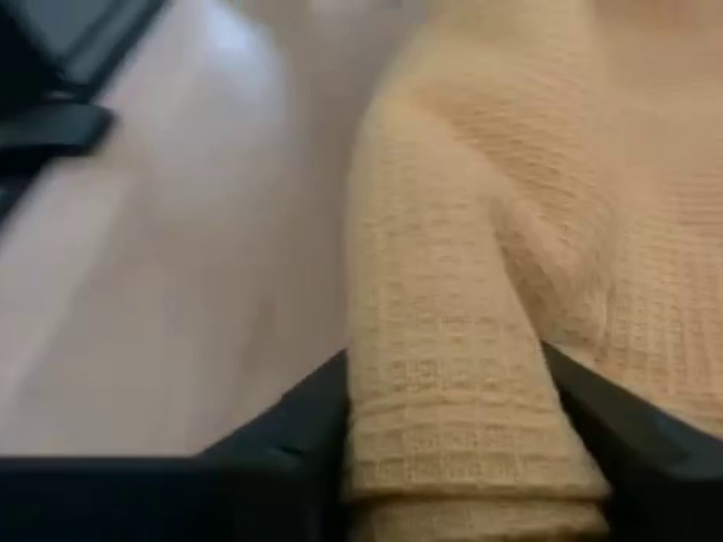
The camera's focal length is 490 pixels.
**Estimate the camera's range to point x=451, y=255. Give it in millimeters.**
85

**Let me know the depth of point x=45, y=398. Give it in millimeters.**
114

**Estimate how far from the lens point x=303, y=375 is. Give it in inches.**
4.2

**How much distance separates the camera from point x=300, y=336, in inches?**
4.3

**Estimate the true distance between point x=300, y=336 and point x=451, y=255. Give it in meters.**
0.042

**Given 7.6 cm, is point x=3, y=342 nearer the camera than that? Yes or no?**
no

